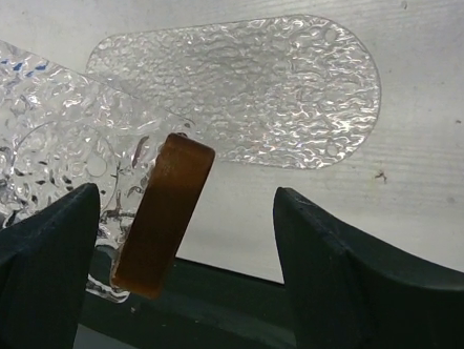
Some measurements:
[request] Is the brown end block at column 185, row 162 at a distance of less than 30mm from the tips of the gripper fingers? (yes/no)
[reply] yes
